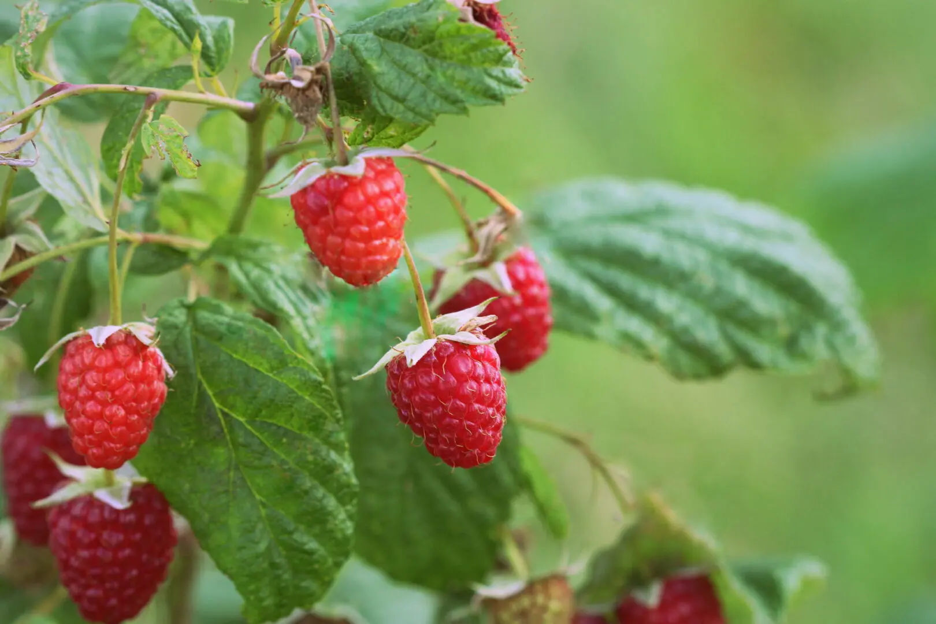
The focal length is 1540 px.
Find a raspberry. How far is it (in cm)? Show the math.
Position in the image: (110, 397)
Opposite edges: (105, 466), (118, 331)
Span in the image = √((118 - 105)² + (466 - 331)²) = 136 px
Physical span ≈ 2.1 cm
Distance = focal length · physical span / span in the image = 1540 · 2.1 / 136 = 23.8 cm
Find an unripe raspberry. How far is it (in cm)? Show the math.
Position in the image: (355, 221)
Opposite edges: (349, 283), (365, 158)
Span in the image = √((365 - 349)² + (283 - 158)²) = 126 px
Physical span ≈ 1.9 cm
Distance = focal length · physical span / span in the image = 1540 · 1.9 / 126 = 23.2 cm
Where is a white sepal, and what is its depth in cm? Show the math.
Position in the image: (443, 333)
Opposite edges: (353, 378), (495, 316)
Span in the image = √((495 - 353)² + (378 - 316)²) = 155 px
Physical span ≈ 2.5 cm
Distance = focal length · physical span / span in the image = 1540 · 2.5 / 155 = 24.8 cm
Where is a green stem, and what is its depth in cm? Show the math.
Position in the image: (117, 204)
Opposite edges: (111, 324), (147, 95)
Span in the image = √((147 - 111)² + (324 - 95)²) = 232 px
Physical span ≈ 3.7 cm
Distance = focal length · physical span / span in the image = 1540 · 3.7 / 232 = 24.6 cm
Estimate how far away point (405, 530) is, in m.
0.331
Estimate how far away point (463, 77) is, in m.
0.236
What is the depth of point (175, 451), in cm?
26.0
